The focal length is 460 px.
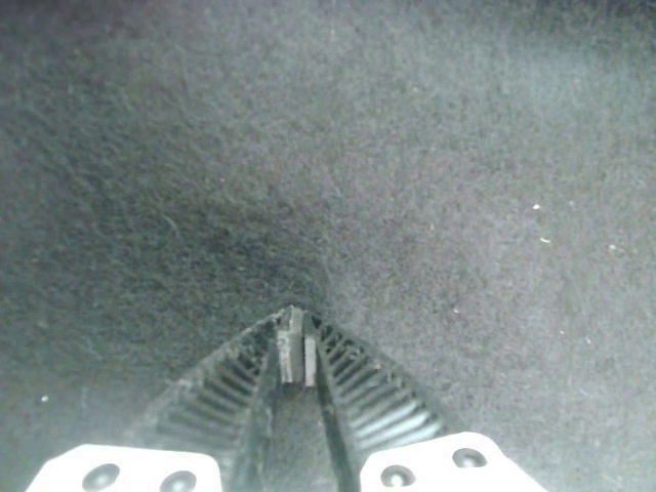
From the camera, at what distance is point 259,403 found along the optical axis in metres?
0.095

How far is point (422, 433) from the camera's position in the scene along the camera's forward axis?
88 millimetres

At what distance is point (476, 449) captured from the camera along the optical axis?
78 millimetres

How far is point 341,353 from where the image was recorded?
108mm

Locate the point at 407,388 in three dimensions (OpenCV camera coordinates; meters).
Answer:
(0.013, 0.030, 0.096)

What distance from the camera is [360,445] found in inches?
3.34

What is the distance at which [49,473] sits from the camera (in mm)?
70

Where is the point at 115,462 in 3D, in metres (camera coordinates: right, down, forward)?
(-0.036, 0.034, 0.073)

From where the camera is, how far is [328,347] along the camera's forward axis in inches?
4.35

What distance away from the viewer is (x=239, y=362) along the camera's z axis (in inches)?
4.09

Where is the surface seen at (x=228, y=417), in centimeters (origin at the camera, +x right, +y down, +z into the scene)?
(-2.2, 3.3, 8.9)

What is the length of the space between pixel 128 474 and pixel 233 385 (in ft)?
0.092

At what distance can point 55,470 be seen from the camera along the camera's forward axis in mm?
71
